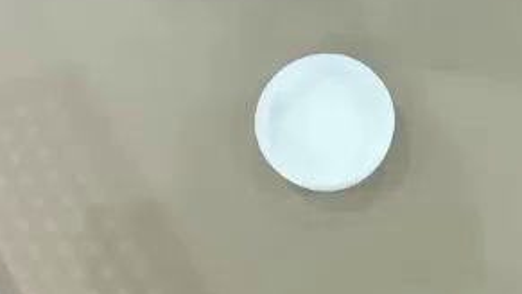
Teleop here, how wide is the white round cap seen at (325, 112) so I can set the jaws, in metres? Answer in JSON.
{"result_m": 0.054}
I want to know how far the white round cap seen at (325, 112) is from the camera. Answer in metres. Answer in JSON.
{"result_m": 0.253}
